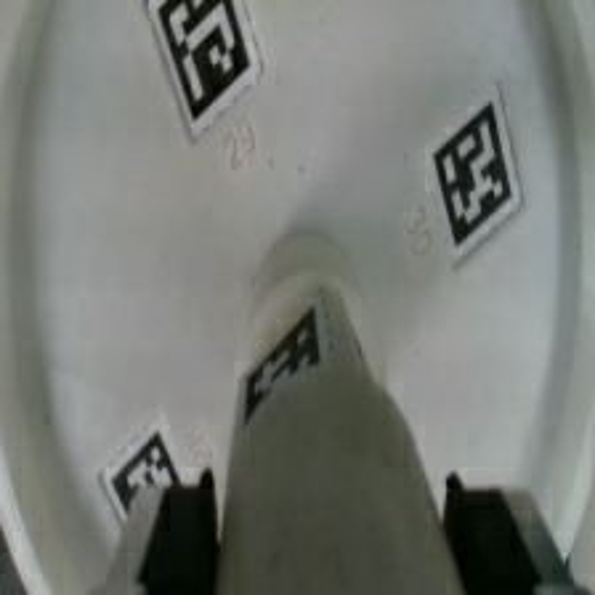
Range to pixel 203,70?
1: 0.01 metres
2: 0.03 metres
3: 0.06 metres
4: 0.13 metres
4

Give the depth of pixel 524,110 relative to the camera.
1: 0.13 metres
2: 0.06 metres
1

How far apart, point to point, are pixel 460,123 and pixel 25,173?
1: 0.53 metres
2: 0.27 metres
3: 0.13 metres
3

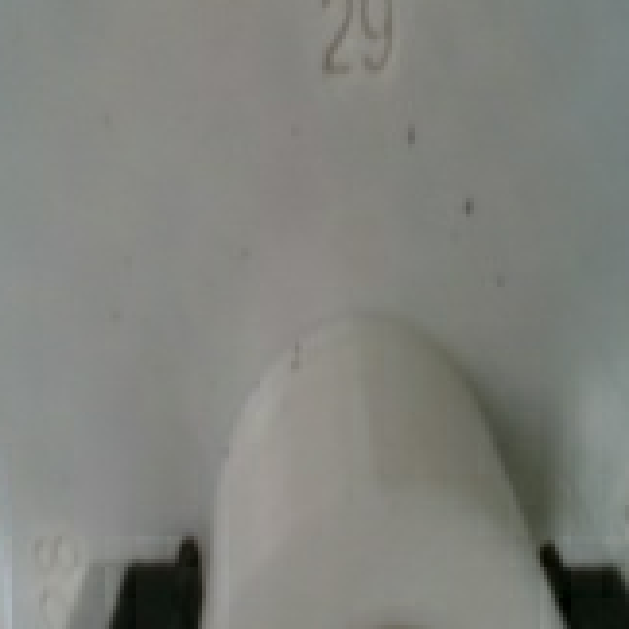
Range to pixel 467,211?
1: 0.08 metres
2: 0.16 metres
1

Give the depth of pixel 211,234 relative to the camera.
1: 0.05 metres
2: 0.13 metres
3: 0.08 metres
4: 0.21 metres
3

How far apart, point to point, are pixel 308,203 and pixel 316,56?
0.01 metres

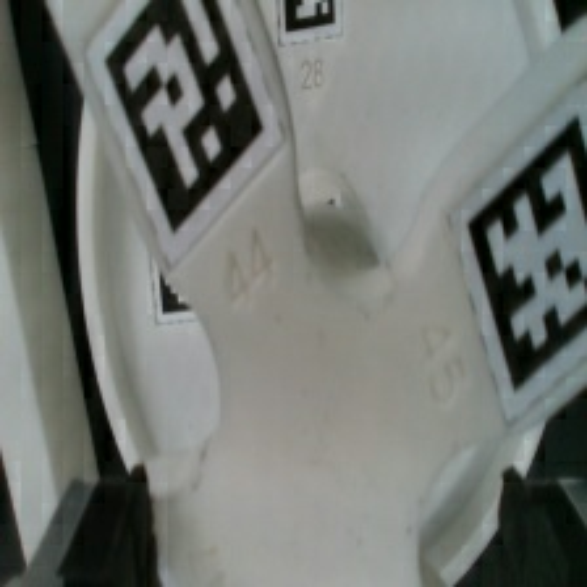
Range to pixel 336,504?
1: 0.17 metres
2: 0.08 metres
2

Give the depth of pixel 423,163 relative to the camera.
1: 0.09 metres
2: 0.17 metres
2

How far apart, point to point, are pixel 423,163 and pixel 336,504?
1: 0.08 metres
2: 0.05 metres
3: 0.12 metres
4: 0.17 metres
3

